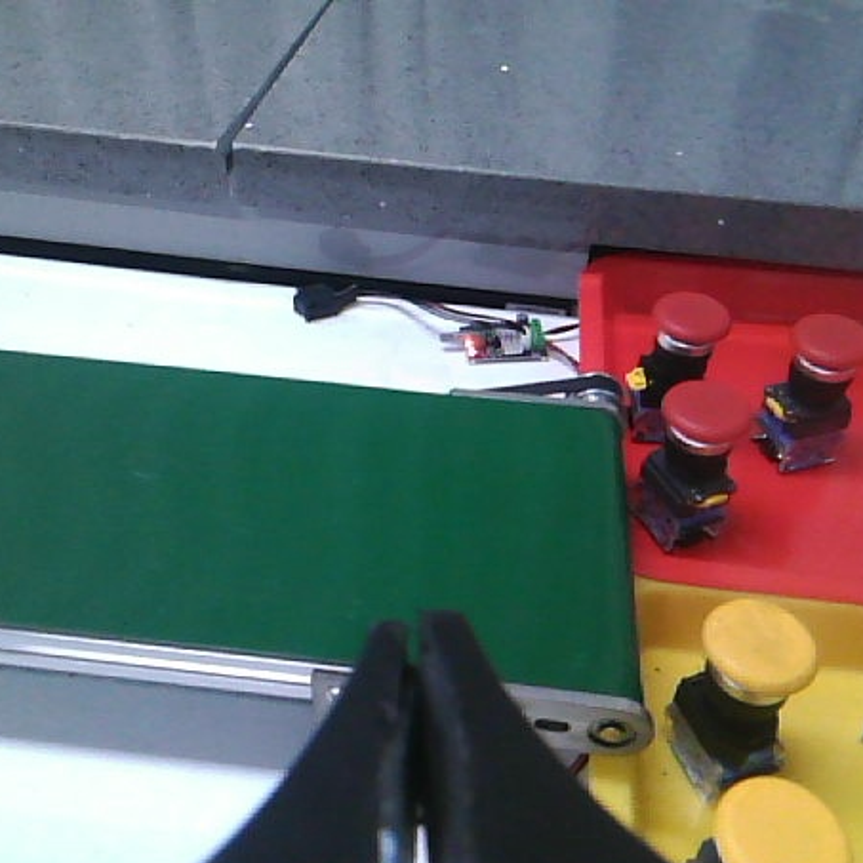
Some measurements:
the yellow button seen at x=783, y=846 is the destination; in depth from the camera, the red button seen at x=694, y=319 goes closer
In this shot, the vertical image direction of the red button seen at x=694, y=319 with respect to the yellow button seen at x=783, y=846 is up.
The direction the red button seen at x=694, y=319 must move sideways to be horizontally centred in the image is left.
